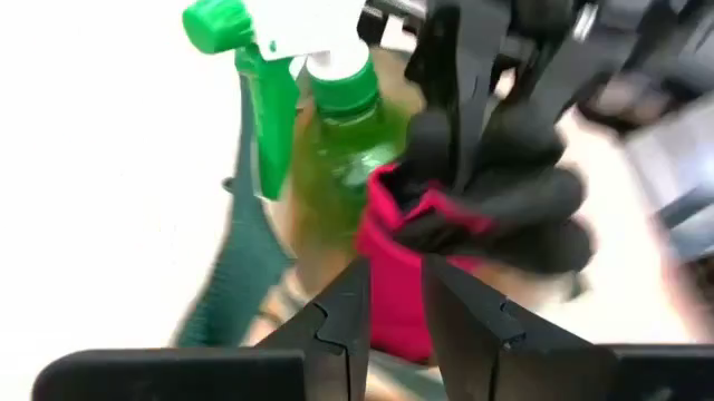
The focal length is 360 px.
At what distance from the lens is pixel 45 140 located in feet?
0.852

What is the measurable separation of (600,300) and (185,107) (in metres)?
0.405

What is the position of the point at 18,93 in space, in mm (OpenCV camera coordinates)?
(-260, -84, 272)

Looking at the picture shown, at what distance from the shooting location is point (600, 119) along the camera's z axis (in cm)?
19.9

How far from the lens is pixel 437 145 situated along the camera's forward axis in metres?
0.144

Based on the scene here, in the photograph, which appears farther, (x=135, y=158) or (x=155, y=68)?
(x=155, y=68)

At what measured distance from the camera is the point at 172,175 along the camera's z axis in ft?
0.897

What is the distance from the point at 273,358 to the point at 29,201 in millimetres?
293

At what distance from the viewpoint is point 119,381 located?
3.6 centimetres

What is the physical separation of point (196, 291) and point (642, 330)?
375mm

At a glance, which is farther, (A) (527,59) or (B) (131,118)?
(B) (131,118)

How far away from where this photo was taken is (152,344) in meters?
0.217

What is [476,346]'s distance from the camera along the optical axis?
0.222ft

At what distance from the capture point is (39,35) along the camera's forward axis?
302mm

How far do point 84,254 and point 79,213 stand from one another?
0.102 ft

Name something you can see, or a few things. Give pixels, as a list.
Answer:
- green spray bottle (334, 133)

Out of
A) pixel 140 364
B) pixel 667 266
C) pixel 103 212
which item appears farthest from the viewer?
pixel 667 266

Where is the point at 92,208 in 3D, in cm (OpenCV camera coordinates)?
(-18.4, 0.3, 24.6)
